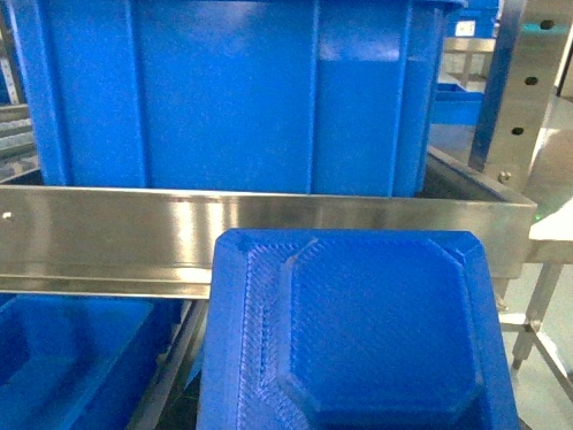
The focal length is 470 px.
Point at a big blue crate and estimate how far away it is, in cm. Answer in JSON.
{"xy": [243, 84], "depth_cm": 34.8}
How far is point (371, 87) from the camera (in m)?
0.350
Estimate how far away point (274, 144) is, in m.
0.367
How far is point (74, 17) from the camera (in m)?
0.330
